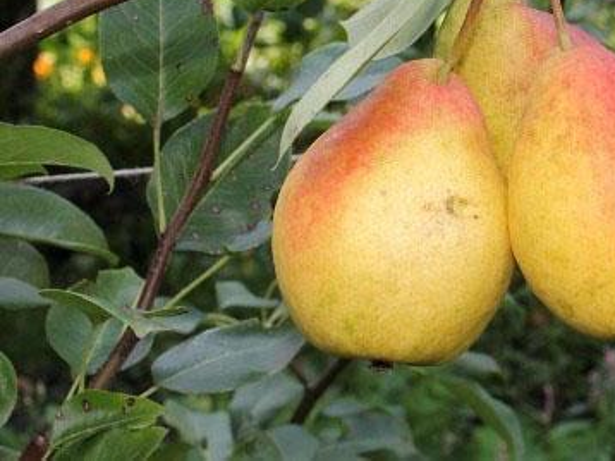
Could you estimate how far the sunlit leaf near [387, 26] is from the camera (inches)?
23.9in
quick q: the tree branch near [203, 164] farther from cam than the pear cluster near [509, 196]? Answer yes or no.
yes
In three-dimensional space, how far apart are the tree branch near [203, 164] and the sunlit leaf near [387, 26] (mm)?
203mm
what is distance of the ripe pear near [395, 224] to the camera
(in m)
0.602m
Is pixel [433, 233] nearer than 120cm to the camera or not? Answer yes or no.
yes
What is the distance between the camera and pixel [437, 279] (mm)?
600mm
